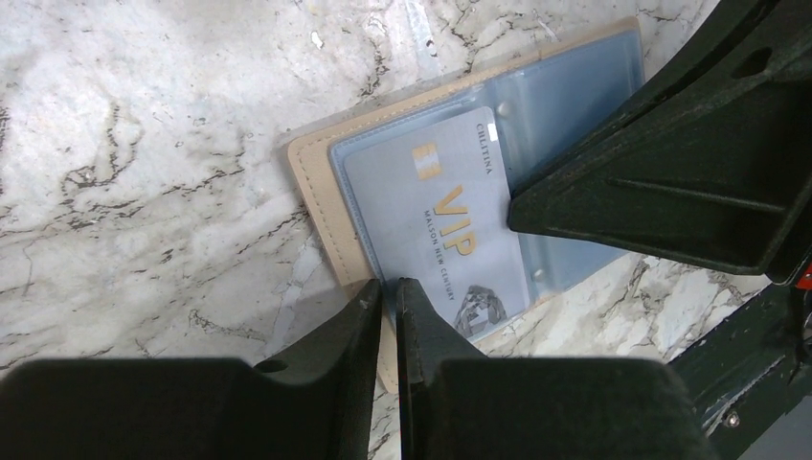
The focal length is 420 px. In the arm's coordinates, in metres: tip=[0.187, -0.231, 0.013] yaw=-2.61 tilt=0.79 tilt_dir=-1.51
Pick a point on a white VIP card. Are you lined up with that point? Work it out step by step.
White VIP card: at (427, 177)
Where the gripper would land if it went straight down: (382, 281)
Error right in the image ≈ 0.013 m
Error up in the image ≈ 0.039 m
Image right, in the arm's axes = (cos(yaw), sin(yaw)) = (cos(-2.61), sin(-2.61)) = (-0.862, -0.507)
Image up, in the arm's axes = (-sin(yaw), cos(yaw)) = (0.507, -0.862)
Move = error right × image right + error up × image up = 0.013 × (-0.862, -0.507) + 0.039 × (0.507, -0.862) = (0.009, -0.040) m
Goal = tip + move = (0.187, -0.231) + (0.009, -0.040) = (0.196, -0.271) m
Distance to move = √(0.009² + (-0.040)²) = 0.041 m
Lined up (within 0.02 m)? 0.041 ≥ 0.02, so no
